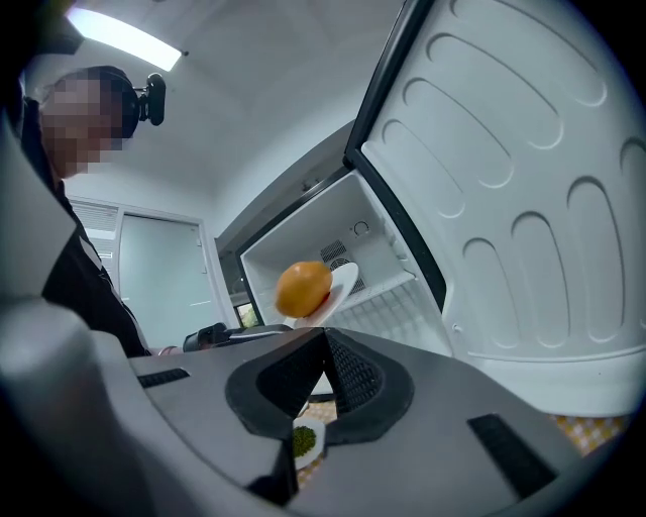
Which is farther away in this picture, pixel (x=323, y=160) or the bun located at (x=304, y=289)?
pixel (x=323, y=160)
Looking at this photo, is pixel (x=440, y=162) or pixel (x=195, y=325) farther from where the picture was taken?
pixel (x=195, y=325)
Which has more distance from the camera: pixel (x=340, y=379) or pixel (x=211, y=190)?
pixel (x=211, y=190)
